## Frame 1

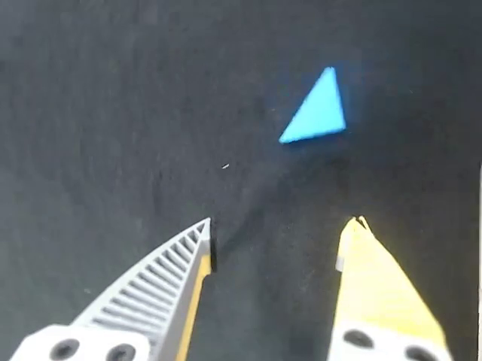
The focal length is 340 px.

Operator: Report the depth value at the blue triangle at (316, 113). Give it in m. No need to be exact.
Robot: 0.18 m
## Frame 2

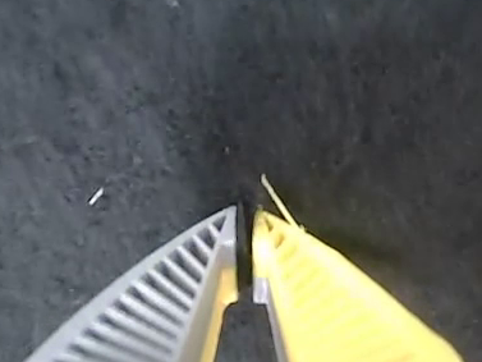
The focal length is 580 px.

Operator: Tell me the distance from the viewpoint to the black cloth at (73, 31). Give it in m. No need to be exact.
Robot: 0.10 m
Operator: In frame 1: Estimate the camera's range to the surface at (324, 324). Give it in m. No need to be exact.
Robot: 0.19 m
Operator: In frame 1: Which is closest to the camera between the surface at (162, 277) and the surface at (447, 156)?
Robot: the surface at (162, 277)
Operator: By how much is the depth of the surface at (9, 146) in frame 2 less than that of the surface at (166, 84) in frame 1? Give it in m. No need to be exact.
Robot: 0.08 m
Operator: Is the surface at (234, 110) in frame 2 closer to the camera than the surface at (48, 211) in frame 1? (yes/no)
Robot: yes
